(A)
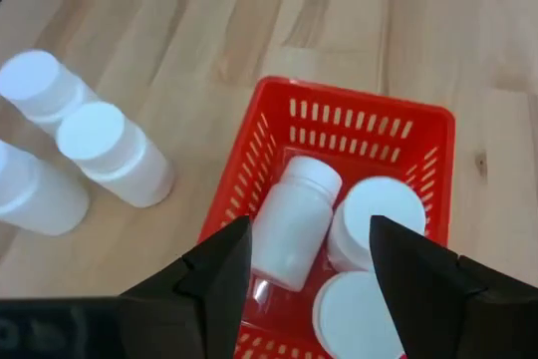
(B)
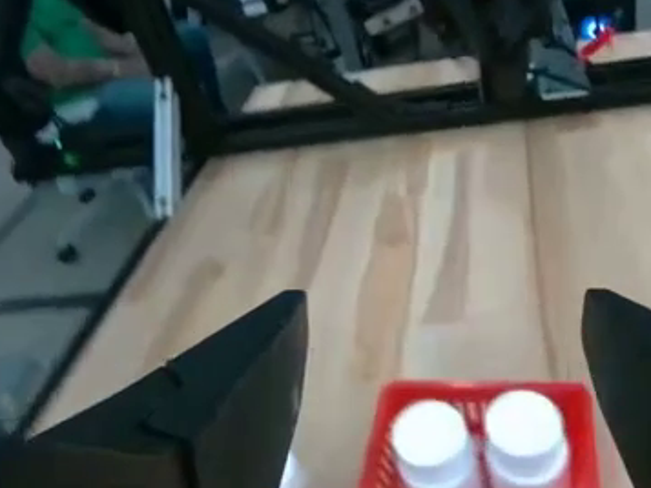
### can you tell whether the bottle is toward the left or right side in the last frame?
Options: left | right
right

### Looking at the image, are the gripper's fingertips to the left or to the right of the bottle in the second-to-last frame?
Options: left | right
right

